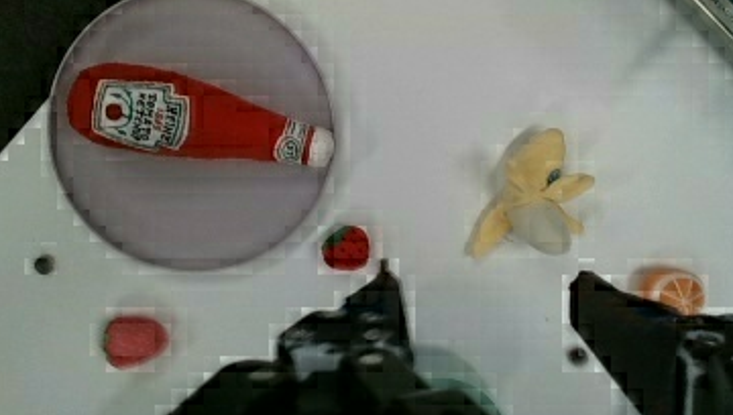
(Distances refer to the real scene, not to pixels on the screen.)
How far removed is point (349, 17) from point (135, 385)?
0.383 meters

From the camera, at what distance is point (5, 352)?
0.572m

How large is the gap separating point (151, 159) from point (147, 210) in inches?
1.81

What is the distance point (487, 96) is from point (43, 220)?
0.416 meters

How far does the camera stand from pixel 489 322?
0.562 metres

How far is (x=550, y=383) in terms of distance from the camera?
0.561 m

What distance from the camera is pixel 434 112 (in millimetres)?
562

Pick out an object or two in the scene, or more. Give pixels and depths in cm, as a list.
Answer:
- table (495, 62): 56.1 cm
- banana (530, 202): 54.8 cm

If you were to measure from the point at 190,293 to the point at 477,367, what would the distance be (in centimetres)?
26.5

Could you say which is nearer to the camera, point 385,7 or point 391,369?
point 391,369

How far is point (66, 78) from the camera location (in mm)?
542

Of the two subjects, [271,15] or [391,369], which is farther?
[271,15]

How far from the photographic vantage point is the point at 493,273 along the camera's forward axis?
0.562 metres

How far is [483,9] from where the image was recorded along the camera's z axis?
0.562m

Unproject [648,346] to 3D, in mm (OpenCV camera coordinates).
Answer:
(62, 31, 140)

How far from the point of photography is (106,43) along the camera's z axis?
54.6 cm

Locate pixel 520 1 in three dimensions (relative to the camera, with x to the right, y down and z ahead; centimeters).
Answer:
(13.9, -18.6, 56.2)

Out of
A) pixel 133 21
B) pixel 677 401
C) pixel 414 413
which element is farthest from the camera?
pixel 133 21
